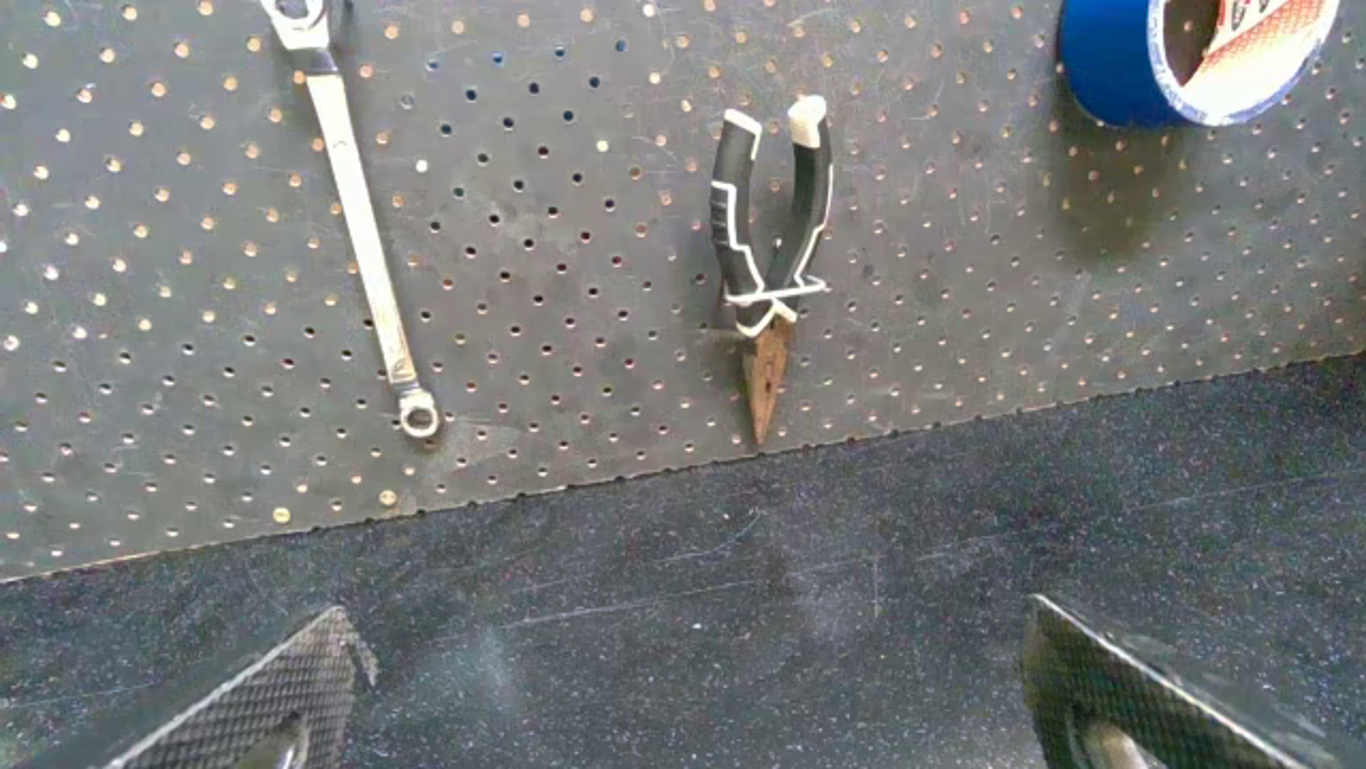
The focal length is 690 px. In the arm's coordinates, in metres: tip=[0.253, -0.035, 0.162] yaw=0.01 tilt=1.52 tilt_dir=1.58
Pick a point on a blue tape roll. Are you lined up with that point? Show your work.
Blue tape roll: pixel (1132, 92)
Spot straight below the gripper: below the picture
Gap right in the picture ≈ 0.185 m
Gap up in the picture ≈ 0.265 m
Picture right, in the arm's axes = (cos(yaw), sin(yaw)) = (cos(0.01), sin(0.01)) = (1.000, 0.010)
Picture up, in the arm's axes = (-sin(yaw), cos(yaw)) = (-0.010, 1.000)
Move = gap right × picture right + gap up × picture up = 0.185 × (1.000, 0.010) + 0.265 × (-0.010, 1.000) = (0.182, 0.267) m
New position = tip + move = (0.253, -0.035) + (0.182, 0.267) = (0.435, 0.232) m
Distance to move = √(0.182² + 0.267²) = 0.323 m
Lined up (within 0.02 m)? 0.323 ≥ 0.02, so no
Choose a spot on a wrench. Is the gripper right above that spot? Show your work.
Wrench: pixel (302, 41)
Spot straight below the gripper: below the picture
Gap right in the picture ≈ -0.142 m
Gap up in the picture ≈ 0.202 m
Picture right, in the arm's axes = (cos(yaw), sin(yaw)) = (cos(0.01), sin(0.01)) = (1.000, 0.010)
Picture up, in the arm's axes = (-sin(yaw), cos(yaw)) = (-0.010, 1.000)
Move = gap right × picture right + gap up × picture up = -0.142 × (1.000, 0.010) + 0.202 × (-0.010, 1.000) = (-0.144, 0.201) m
New position = tip + move = (0.253, -0.035) + (-0.144, 0.201) = (0.109, 0.166) m
Distance to move = √((-0.144)² + 0.201²) = 0.247 m
Lined up (within 0.02 m)? 0.247 ≥ 0.02, so no
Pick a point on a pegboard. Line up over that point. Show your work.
Pegboard: pixel (1070, 259)
Spot straight below the gripper: below the picture
Gap right in the picture ≈ 0.192 m
Gap up in the picture ≈ 0.296 m
Picture right, in the arm's axes = (cos(yaw), sin(yaw)) = (cos(0.01), sin(0.01)) = (1.000, 0.010)
Picture up, in the arm's axes = (-sin(yaw), cos(yaw)) = (-0.010, 1.000)
Move = gap right × picture right + gap up × picture up = 0.192 × (1.000, 0.010) + 0.296 × (-0.010, 1.000) = (0.189, 0.298) m
New position = tip + move = (0.253, -0.035) + (0.189, 0.298) = (0.442, 0.263) m
Distance to move = √(0.189² + 0.298²) = 0.353 m
Lined up to begin with (within 0.02 m)? 0.353 ≥ 0.02, so no
